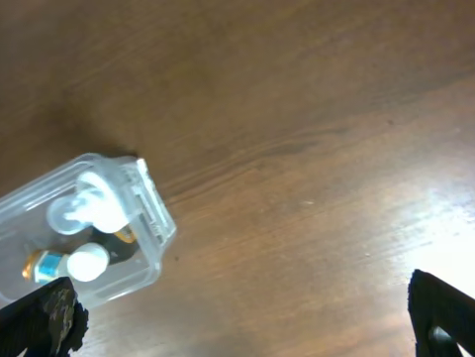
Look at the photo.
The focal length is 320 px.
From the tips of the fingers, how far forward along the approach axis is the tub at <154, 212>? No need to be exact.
23 centimeters
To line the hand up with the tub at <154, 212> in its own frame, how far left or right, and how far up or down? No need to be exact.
Left by 8 centimeters, down by 11 centimeters
